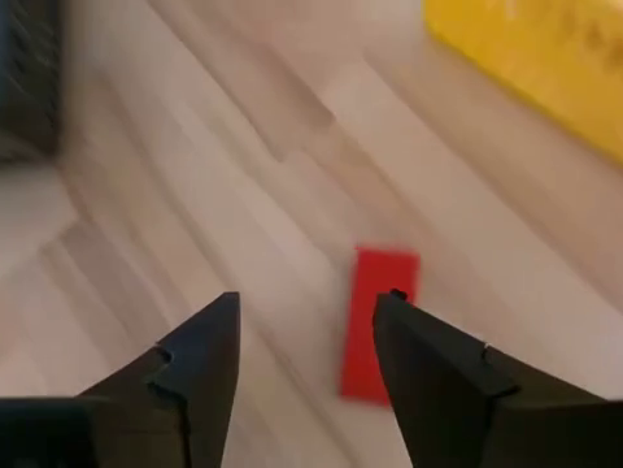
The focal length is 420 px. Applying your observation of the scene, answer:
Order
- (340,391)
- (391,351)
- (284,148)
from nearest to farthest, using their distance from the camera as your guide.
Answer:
(391,351) → (340,391) → (284,148)

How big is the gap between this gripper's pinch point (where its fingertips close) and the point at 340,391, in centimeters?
3.9

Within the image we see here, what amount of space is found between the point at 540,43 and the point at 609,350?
0.310 feet

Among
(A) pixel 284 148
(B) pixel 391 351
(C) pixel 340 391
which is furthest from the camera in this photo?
(A) pixel 284 148

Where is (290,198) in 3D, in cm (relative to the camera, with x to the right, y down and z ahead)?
(-0.8, -1.3, 15.0)

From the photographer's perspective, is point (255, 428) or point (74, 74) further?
point (74, 74)

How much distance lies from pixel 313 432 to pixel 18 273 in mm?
120

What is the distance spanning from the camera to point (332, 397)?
0.444ft

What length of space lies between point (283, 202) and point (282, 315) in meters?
0.040

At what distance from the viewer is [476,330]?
5.50 inches

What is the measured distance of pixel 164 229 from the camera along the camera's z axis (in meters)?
0.149

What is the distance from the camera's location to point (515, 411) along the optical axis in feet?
0.190

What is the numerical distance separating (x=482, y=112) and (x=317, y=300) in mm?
89

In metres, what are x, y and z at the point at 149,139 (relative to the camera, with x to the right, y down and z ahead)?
(-0.062, -0.036, 0.156)

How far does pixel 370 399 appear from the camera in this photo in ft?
0.434

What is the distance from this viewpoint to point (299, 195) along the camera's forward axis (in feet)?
0.494

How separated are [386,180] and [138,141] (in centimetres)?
9.4

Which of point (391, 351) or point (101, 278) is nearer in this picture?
point (391, 351)

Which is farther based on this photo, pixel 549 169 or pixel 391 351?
pixel 549 169

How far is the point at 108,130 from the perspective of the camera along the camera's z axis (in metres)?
0.158

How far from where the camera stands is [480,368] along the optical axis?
6.9 cm

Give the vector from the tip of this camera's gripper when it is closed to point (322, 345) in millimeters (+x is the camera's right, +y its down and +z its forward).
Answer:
(3, 17, 29)

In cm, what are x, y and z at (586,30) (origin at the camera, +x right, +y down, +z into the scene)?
(6.7, -5.0, 11.0)

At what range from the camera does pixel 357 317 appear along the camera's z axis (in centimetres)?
13.6

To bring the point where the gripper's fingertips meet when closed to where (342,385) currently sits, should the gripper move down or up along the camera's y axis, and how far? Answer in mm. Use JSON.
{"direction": "down", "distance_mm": 28}

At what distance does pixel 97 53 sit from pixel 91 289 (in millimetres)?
97

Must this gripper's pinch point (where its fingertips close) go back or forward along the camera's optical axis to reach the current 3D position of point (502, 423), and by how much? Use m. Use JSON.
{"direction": "back", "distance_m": 0.049}
